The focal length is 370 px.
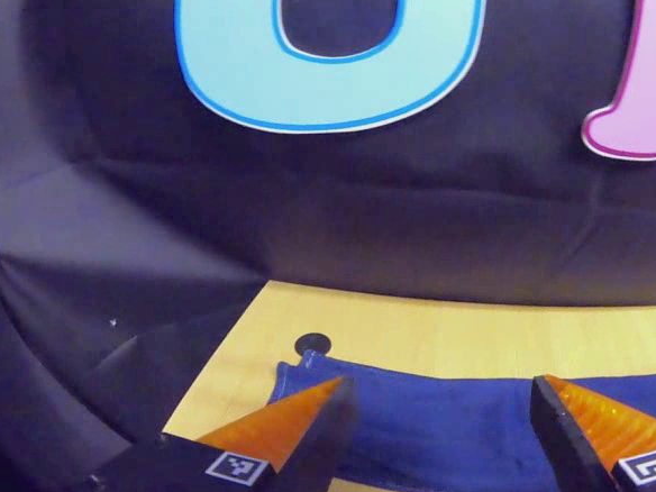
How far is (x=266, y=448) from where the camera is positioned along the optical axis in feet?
0.334

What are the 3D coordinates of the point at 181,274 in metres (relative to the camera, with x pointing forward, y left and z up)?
(0.604, 0.265, -0.059)

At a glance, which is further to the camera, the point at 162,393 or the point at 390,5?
the point at 162,393

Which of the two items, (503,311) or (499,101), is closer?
(499,101)

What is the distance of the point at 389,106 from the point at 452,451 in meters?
0.408

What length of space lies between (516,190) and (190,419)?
51.9 centimetres

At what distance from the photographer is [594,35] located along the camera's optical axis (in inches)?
7.12

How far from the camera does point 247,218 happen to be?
1.601 ft

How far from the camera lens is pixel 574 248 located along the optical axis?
35.5 centimetres

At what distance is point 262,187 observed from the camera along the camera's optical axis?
0.425 m

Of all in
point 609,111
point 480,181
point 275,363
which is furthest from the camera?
point 275,363

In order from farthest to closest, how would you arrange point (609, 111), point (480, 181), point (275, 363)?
point (275, 363) > point (480, 181) > point (609, 111)

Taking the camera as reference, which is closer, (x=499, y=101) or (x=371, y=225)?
(x=499, y=101)

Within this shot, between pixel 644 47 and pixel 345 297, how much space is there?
563 mm

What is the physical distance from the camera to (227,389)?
0.459 meters

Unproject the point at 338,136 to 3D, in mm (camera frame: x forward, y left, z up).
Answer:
(330, -6, 117)

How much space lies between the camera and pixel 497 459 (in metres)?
0.296

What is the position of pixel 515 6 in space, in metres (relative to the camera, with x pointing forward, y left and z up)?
(0.194, -0.129, 0.216)

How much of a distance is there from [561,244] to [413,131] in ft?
0.776

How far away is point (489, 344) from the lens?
0.451 metres

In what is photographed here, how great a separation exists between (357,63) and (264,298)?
0.469 m

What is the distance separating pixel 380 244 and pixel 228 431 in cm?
36.3

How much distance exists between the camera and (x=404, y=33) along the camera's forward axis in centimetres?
23.8
